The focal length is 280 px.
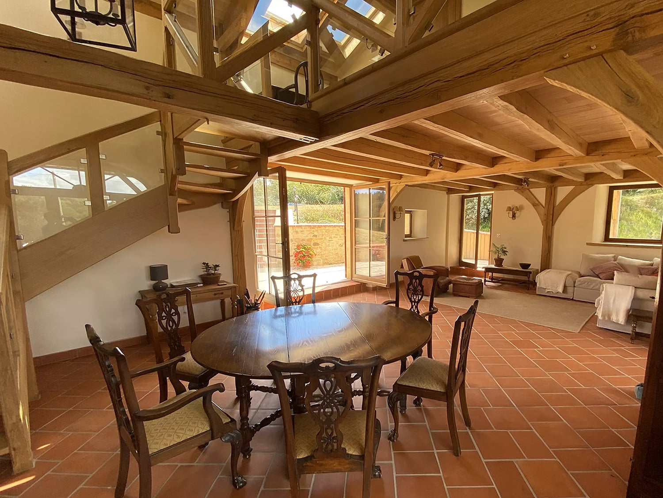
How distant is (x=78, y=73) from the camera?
1.33 metres

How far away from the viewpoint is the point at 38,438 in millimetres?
1909

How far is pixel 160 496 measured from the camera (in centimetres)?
149

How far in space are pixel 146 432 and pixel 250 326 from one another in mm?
809

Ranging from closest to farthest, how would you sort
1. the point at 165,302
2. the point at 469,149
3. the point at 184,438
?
the point at 184,438 < the point at 165,302 < the point at 469,149

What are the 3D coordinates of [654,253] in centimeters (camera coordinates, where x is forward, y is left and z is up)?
(509, -583, -9)

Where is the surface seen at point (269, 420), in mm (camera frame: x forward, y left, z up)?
(1906, 417, -1159)

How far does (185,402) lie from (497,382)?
8.29ft

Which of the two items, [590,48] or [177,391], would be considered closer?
[590,48]

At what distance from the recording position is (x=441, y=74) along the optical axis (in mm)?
1496

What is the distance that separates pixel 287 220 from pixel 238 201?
1024 mm

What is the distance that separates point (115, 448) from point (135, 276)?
81.0 inches

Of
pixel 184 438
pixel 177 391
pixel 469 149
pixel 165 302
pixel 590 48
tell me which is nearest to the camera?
pixel 590 48

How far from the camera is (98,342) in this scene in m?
1.24

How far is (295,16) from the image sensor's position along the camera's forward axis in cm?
213

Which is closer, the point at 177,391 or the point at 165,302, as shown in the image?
the point at 177,391

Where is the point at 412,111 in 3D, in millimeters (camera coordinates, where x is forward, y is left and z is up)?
(1633, -470, 796)

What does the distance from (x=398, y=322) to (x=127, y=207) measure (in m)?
2.52

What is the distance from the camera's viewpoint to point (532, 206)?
6527 millimetres

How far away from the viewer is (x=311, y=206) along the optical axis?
9.16m

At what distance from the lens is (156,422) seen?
147 centimetres

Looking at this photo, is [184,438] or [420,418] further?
[420,418]

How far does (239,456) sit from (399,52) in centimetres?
264
